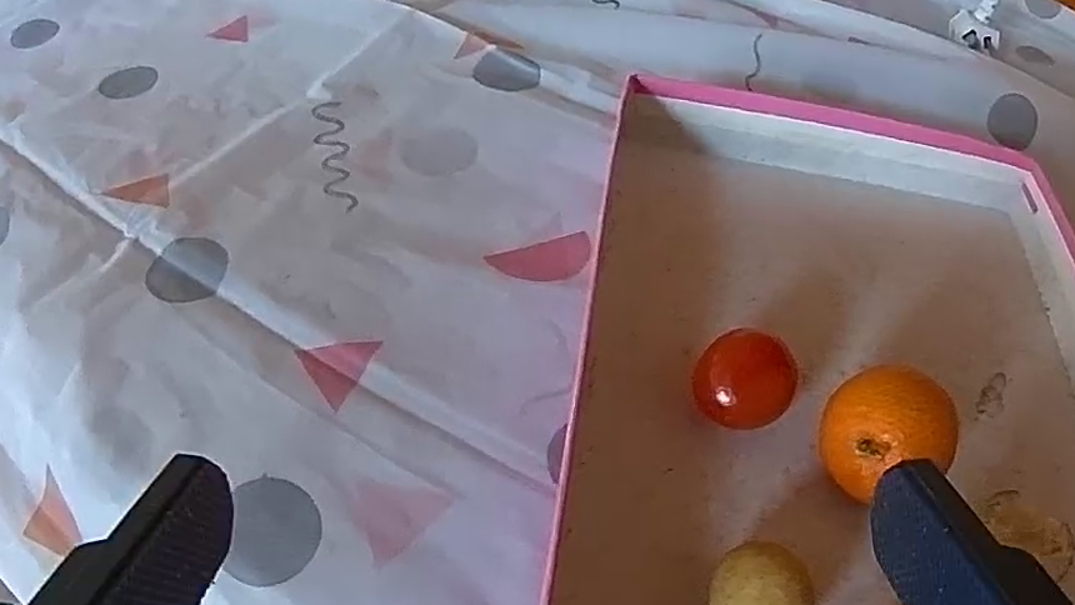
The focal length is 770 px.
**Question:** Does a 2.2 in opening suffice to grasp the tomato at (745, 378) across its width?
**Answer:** yes

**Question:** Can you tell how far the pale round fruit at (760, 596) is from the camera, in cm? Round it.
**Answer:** 16 cm

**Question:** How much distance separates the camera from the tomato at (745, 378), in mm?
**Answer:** 204 mm

